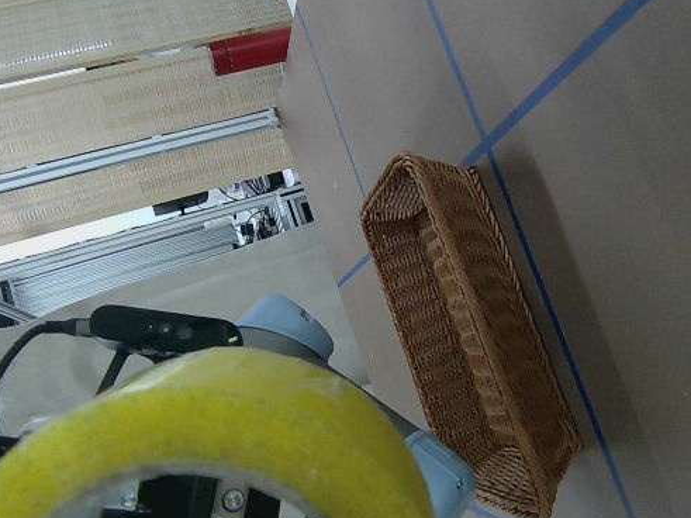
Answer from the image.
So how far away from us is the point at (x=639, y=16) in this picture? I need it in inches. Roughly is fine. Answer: It's 14 inches away.
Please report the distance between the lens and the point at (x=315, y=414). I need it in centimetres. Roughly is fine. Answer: 11 centimetres from the camera.
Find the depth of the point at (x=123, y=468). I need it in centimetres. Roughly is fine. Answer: About 11 centimetres.
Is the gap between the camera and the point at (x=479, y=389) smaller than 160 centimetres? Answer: Yes
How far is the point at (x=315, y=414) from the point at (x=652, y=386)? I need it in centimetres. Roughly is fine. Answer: About 41 centimetres.
